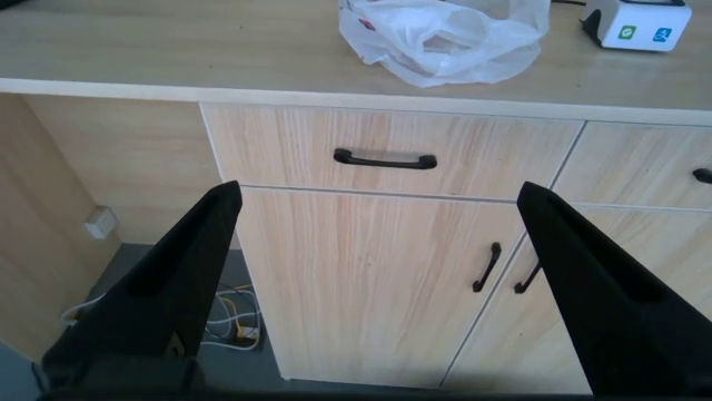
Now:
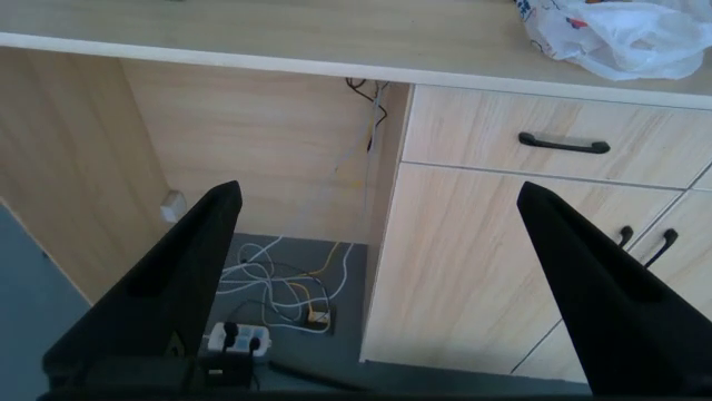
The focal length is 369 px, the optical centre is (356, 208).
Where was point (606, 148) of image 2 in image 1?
[433, 163]
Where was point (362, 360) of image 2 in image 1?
[286, 377]
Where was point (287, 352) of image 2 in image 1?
[211, 370]
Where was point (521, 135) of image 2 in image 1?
[337, 152]
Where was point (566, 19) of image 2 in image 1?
[358, 19]
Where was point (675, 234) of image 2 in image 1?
hidden
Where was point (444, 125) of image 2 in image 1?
[249, 144]
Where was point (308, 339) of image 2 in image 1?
[236, 356]
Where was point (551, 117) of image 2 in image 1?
[361, 131]
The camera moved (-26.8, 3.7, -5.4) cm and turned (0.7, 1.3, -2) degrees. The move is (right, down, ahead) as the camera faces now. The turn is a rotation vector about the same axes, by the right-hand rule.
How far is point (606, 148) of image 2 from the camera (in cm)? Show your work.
In image 1: (433, 163)
Lens distortion: small
With the camera's turn undone = (433, 163) rotated by (-0.7, -1.3, 2) degrees = (426, 170)
Shift in x = 426 - 606 = -180 px
Pixels from centre = 426 - 356 = 70 px
Depth = (focal length × move right - pixels from centre × move ahead) / shift = (369 × (-26.8) - 70 × (-5.4)) / (-180) = (-9889.2 - (-378)) / (-180) = -9511.2 / (-180) = 52.8 cm
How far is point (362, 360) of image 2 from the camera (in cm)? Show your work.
In image 1: (286, 377)
Lens distortion: small
With the camera's turn undone = (286, 377) rotated by (-0.7, -1.3, 2) degrees = (271, 381)
Shift in x = 271 - 362 = -91 px
Pixels from centre = 271 - 356 = -85 px
Depth = (focal length × move right - pixels from centre × move ahead) / shift = (369 × (-26.8) - (-85) × (-5.4)) / (-91) = (-9889.2 - 459) / (-91) = -10348.2 / (-91) = 113.7 cm
